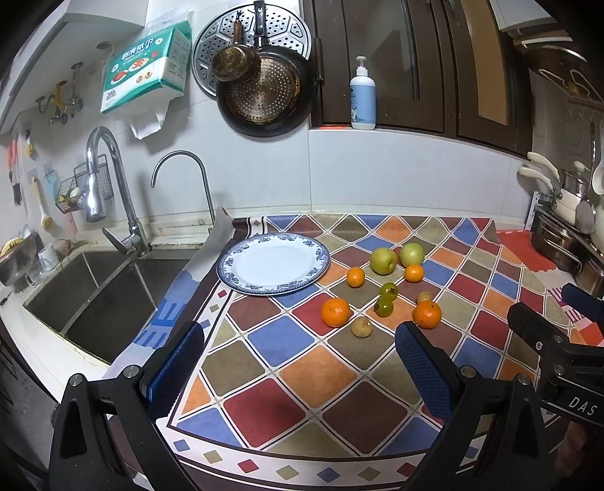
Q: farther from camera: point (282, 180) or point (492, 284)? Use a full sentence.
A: From the camera's viewpoint, the farther of point (282, 180) and point (492, 284) is point (282, 180).
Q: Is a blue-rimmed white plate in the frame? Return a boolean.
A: True
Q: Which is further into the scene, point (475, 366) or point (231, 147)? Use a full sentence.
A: Of point (475, 366) and point (231, 147), the camera is farther from point (231, 147).
